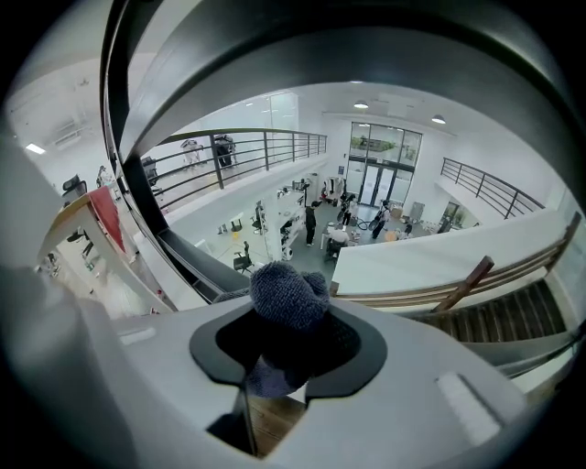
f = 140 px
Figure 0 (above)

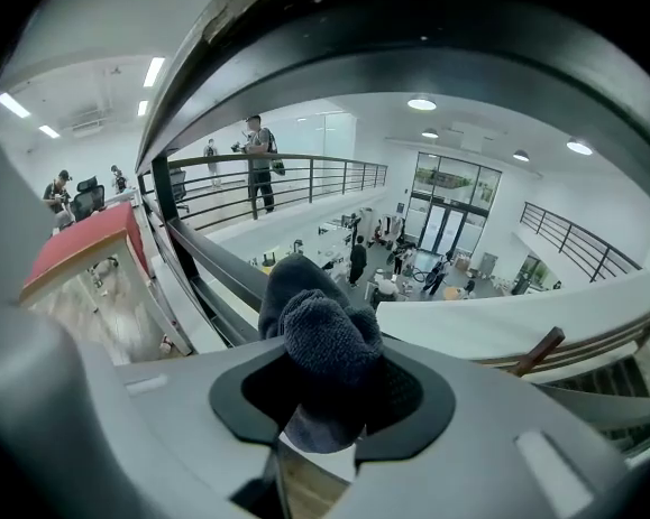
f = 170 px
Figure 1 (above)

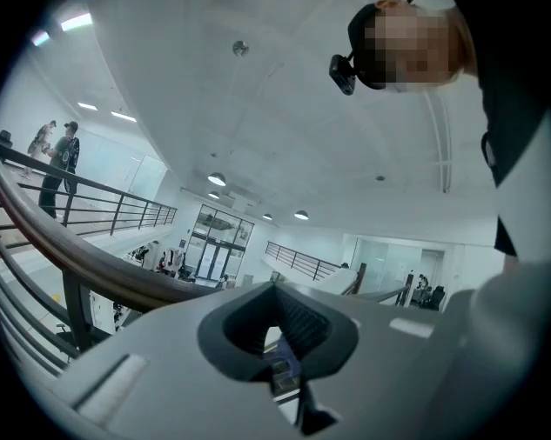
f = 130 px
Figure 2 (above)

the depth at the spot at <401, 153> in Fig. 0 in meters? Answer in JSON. {"value_m": 4.9}
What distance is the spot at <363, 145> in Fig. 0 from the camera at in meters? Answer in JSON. {"value_m": 5.4}
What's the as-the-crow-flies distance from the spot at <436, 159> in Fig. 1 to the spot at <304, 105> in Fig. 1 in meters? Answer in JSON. {"value_m": 5.0}
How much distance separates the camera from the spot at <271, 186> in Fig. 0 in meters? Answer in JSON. {"value_m": 2.7}
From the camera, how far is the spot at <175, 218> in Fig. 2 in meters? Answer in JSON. {"value_m": 5.7}
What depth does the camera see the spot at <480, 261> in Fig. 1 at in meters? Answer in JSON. {"value_m": 5.5}
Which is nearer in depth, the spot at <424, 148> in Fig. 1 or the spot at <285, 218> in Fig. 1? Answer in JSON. {"value": "spot at <285, 218> in Fig. 1"}
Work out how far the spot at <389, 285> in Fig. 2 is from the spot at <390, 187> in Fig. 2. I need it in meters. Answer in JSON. {"value_m": 3.7}
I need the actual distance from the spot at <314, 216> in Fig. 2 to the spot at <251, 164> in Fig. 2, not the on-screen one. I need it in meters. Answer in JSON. {"value_m": 3.2}
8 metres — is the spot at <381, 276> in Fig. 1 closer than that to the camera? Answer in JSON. {"value": true}
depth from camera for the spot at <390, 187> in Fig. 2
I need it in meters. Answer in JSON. {"value_m": 3.0}
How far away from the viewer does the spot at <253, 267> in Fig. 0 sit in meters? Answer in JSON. {"value_m": 4.3}
